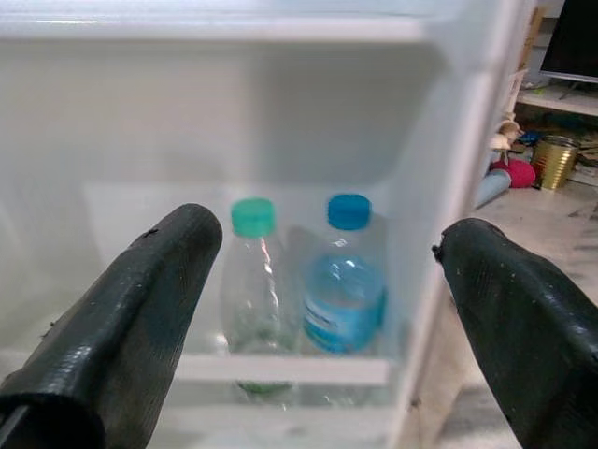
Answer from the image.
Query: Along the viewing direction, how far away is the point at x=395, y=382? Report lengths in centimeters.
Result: 27.6 centimeters
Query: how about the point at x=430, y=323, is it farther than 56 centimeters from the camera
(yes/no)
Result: No
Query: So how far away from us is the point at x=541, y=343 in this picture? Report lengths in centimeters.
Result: 6.7 centimeters
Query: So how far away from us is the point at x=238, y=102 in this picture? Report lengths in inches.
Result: 11.1 inches
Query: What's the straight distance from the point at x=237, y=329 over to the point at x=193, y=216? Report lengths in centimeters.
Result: 21.0 centimeters
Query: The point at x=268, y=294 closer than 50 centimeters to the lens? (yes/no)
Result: Yes
